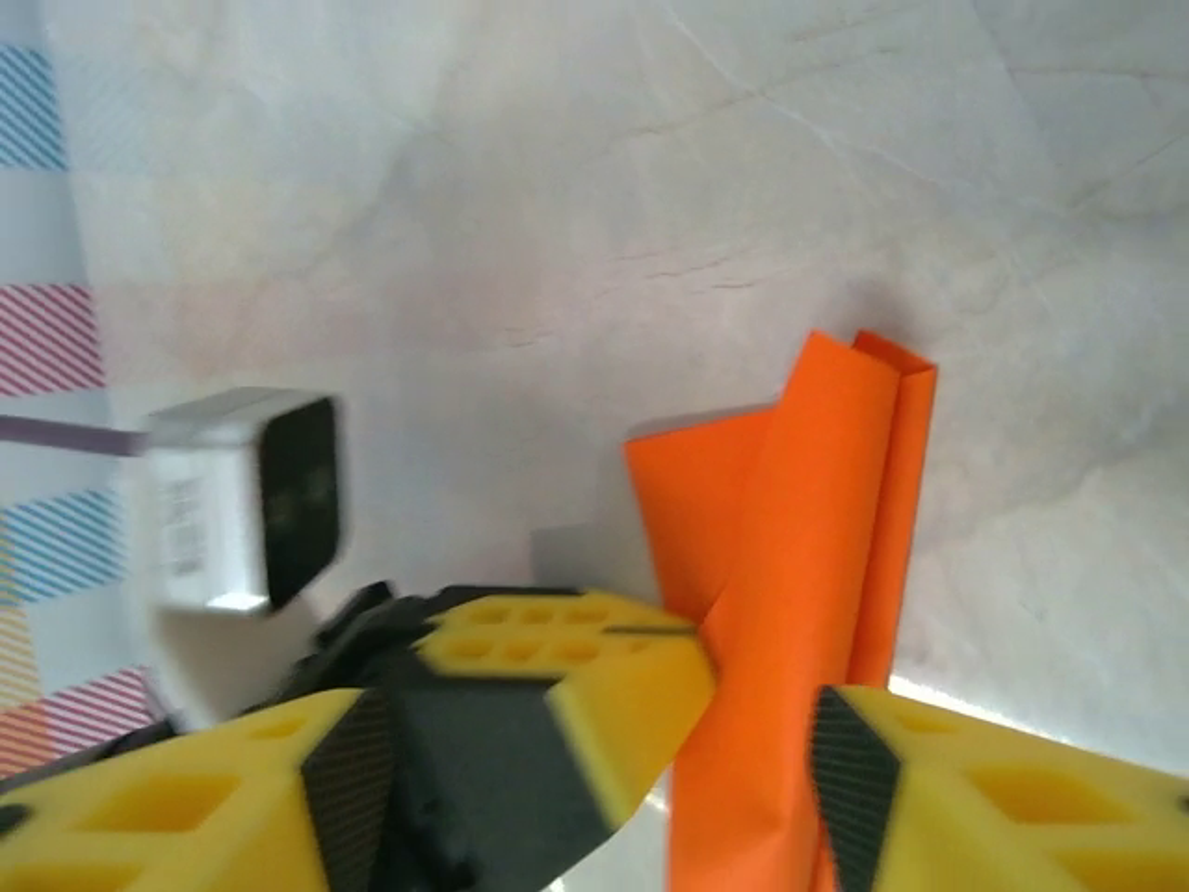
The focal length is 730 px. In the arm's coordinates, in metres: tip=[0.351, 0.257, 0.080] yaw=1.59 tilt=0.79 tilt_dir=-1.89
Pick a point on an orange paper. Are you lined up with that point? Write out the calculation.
Orange paper: at (777, 510)
Going straight down, the gripper lands at: (830, 578)
Error right in the picture ≈ -0.012 m
Error up in the picture ≈ 0.011 m
Picture right, in the arm's axes = (cos(yaw), sin(yaw)) = (cos(1.59), sin(1.59)) = (-0.019, 1.000)
Picture up, in the arm's axes = (-sin(yaw), cos(yaw)) = (-1.000, -0.019)
Move = error right · picture right + error up · picture up = -0.012 · (-0.019, 1.000) + 0.011 · (-1.000, -0.019) = (-0.011, -0.012) m
Target = tip + move = (0.351, 0.257) + (-0.011, -0.012) = (0.340, 0.245) m
Length of the move = √((-0.011)² + (-0.012)²) = 0.016 m
Lined up (within 0.02 m)? 0.016 < 0.02, so yes
